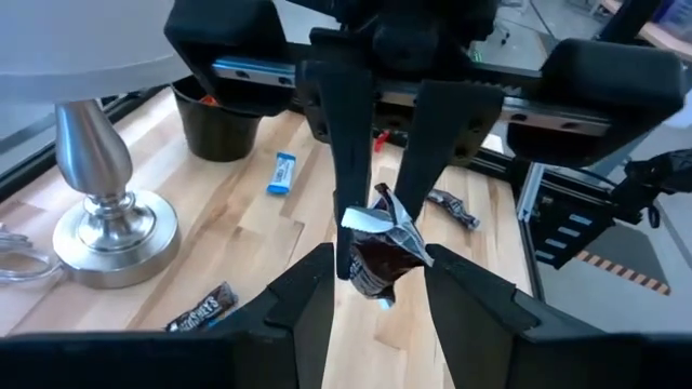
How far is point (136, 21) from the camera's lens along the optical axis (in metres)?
0.19

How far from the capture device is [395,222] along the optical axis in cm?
10.2

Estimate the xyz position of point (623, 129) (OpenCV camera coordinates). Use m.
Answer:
(0.106, -0.026, 0.133)

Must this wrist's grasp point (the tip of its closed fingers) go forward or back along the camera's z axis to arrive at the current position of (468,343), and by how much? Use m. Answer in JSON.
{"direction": "back", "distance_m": 0.033}

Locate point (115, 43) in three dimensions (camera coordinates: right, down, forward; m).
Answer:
(-0.123, -0.081, 0.183)

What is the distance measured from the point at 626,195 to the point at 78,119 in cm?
90.9

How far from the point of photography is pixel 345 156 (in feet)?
0.43

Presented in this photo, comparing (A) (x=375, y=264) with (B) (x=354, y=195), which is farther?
(B) (x=354, y=195)

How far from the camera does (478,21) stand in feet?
0.42

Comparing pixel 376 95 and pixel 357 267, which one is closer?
pixel 357 267

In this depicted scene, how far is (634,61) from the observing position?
0.12m

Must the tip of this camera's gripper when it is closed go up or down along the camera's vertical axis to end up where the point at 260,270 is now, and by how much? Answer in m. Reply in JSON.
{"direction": "down", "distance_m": 0.075}

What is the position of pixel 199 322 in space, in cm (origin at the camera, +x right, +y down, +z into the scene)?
(-16.1, 13.5, 37.5)

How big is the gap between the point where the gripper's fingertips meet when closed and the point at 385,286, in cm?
1.1

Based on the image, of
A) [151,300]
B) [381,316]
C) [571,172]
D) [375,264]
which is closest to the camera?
[375,264]

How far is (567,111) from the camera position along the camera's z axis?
13.6 centimetres

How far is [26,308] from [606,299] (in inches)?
84.08

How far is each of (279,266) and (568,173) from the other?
26.30 inches

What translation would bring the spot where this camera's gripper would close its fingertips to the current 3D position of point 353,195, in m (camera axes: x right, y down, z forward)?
(-0.009, -0.020, 0.020)

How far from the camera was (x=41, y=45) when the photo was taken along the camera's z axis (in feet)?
0.54

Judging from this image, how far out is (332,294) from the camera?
3.78 inches

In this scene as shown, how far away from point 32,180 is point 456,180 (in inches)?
26.54

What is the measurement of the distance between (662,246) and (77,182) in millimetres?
2869

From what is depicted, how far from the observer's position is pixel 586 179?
763 millimetres

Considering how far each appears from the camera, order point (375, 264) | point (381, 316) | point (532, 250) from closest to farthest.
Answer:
point (375, 264), point (381, 316), point (532, 250)

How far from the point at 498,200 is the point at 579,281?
1456 millimetres

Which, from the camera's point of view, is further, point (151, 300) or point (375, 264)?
point (151, 300)
